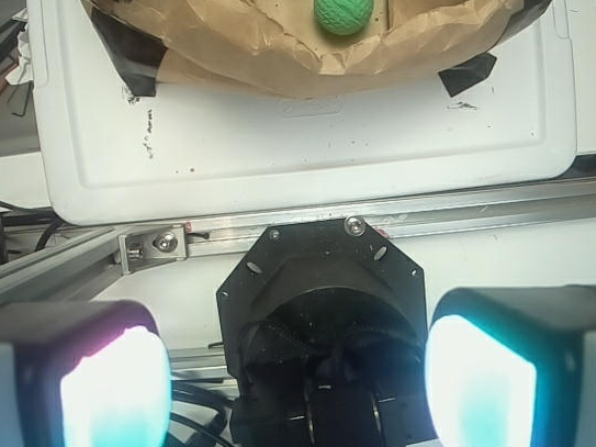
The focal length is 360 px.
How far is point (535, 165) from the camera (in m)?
0.26
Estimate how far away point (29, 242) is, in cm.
28.6
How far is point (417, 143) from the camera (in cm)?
26.6
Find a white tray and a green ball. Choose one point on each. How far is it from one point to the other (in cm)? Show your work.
White tray: pixel (187, 152), depth: about 27.2 cm
Green ball: pixel (343, 3), depth: about 23.8 cm
Offset in the image plane: about 14.7 cm
Depth offset = 27.2 - 23.8 = 3.4 cm
Total distance = sqrt(offset in the image plane^2 + depth offset^2) = sqrt(14.7^2 + 3.4^2) = 15.1 cm
